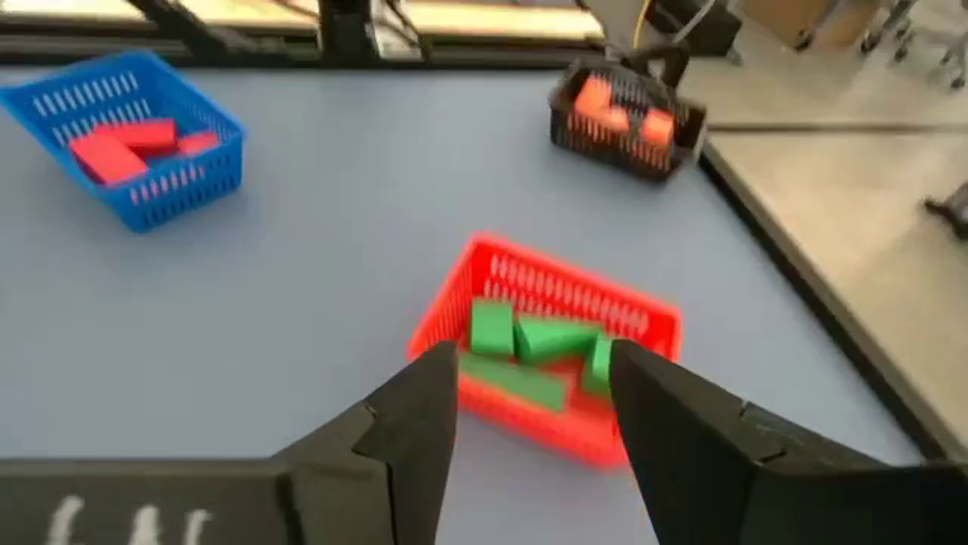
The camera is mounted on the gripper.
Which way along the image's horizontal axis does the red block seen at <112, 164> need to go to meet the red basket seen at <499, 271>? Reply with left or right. Right.
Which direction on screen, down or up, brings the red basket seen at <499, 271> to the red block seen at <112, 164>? Up.
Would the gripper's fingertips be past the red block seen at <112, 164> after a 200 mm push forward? No.
